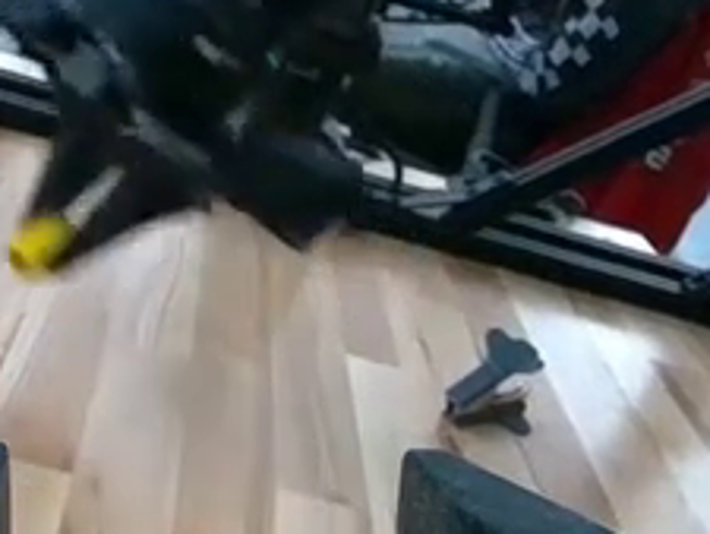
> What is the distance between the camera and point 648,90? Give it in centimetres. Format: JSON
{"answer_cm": 204.6}
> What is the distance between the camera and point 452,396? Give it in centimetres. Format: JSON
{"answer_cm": 56.7}
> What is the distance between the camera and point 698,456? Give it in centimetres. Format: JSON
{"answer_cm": 63.5}
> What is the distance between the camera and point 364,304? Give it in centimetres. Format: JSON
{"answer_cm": 66.6}
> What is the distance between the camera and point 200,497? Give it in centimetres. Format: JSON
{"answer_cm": 42.5}
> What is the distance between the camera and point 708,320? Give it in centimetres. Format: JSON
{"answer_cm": 84.0}
